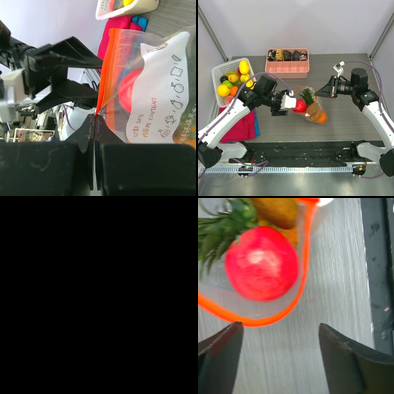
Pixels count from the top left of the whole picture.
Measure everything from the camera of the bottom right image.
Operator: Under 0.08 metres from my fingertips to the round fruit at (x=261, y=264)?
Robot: yes
